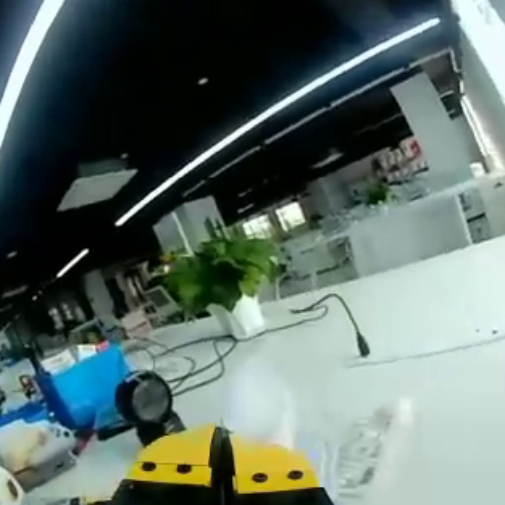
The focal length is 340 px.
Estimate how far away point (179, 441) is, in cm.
9.4
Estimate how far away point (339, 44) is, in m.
2.990
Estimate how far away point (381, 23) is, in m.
2.721
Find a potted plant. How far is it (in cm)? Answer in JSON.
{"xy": [221, 278], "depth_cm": 99.6}
